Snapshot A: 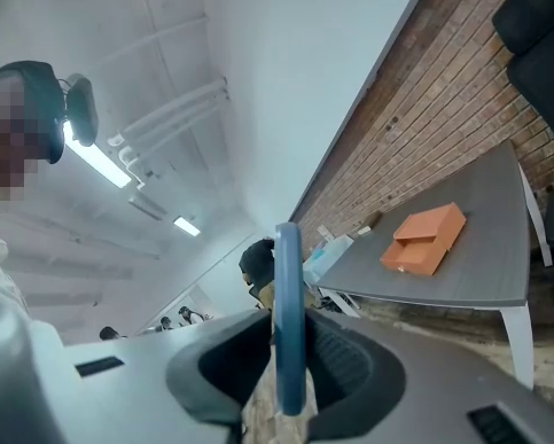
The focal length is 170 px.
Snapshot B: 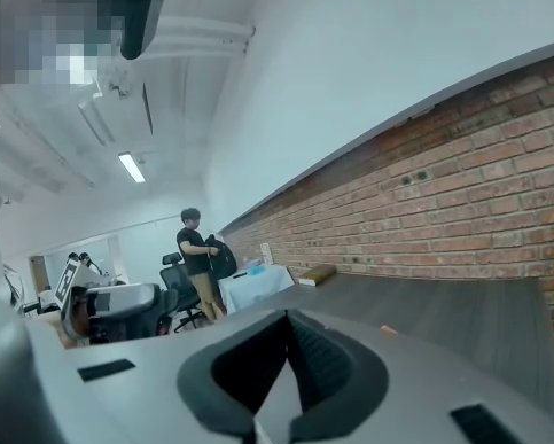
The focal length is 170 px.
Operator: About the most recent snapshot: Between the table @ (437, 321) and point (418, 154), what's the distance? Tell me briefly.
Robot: The distance of the table @ (437, 321) from point (418, 154) is about 59 centimeters.
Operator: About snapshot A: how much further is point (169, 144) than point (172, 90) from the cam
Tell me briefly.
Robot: Point (169, 144) sits deeper in the scene than point (172, 90), by 54 centimeters.
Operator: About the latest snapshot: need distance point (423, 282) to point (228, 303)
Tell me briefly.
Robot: The 3D distance between point (423, 282) and point (228, 303) comes to 140 centimeters.
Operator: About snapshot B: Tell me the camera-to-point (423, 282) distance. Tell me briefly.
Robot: The z-distance from the camera to point (423, 282) is 56 centimeters.
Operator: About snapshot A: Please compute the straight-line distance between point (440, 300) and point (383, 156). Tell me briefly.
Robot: Between point (440, 300) and point (383, 156), the distance is 98 centimeters.
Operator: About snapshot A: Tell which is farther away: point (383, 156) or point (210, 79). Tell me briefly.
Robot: When point (383, 156) and point (210, 79) are compared by camera distance, the farther is point (210, 79).
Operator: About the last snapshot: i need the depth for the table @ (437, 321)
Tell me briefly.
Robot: The camera is separated from the table @ (437, 321) by 35 centimeters.
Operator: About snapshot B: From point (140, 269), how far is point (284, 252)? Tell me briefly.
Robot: Point (140, 269) and point (284, 252) sit about 389 centimeters from each other.
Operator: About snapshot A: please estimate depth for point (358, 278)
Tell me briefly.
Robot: The distance from the camera to point (358, 278) is 75 centimeters.
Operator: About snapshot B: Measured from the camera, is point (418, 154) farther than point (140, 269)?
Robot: no
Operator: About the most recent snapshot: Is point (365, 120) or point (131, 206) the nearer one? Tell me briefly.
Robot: Of point (365, 120) and point (131, 206), the shallower in depth is point (365, 120).
